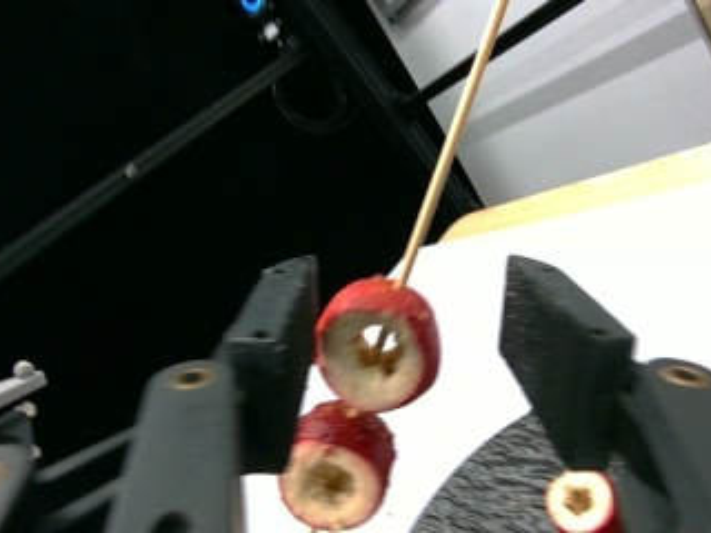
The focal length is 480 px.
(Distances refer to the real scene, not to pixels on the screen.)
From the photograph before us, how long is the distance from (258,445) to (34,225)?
48.73 inches

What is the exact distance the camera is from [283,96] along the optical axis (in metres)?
1.45

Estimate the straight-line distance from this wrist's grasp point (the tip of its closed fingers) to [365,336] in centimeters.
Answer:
1.5

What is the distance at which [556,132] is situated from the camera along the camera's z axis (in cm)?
153.6

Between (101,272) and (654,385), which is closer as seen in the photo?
(654,385)

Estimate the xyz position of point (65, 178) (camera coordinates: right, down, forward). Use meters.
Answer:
(-0.669, -0.203, 1.130)

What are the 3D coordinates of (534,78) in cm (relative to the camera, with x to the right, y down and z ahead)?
(55.8, -58.5, 148.0)

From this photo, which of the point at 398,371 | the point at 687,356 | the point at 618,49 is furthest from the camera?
the point at 618,49

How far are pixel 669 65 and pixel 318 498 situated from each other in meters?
1.51

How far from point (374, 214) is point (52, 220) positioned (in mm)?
894

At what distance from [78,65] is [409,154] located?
3.025 ft

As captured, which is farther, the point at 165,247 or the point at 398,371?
the point at 165,247

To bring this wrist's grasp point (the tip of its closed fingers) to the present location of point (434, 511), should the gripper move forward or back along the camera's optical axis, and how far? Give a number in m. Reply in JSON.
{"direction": "forward", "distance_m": 0.122}

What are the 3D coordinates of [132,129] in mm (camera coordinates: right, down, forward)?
(-554, -340, 1213)

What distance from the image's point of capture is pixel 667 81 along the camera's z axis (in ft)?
4.12

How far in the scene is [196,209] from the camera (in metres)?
1.29

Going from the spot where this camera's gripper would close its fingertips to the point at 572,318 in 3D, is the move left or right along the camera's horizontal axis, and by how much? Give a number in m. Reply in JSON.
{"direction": "right", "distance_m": 0.022}

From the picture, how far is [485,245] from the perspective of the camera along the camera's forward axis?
0.50m

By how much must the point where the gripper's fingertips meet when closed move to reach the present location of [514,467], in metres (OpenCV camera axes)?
(0.063, 0.088, 0.115)

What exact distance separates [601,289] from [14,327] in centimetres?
118.0

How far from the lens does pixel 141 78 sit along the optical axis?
48.51 inches

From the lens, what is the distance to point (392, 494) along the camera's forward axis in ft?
0.98

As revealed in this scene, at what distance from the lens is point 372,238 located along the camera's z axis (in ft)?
5.19

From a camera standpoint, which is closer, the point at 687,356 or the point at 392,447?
the point at 392,447

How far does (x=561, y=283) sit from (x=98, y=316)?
124.8cm

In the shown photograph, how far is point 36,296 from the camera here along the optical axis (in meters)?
1.09

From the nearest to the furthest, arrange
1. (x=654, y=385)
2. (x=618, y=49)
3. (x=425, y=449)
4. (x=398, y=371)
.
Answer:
(x=654, y=385)
(x=398, y=371)
(x=425, y=449)
(x=618, y=49)
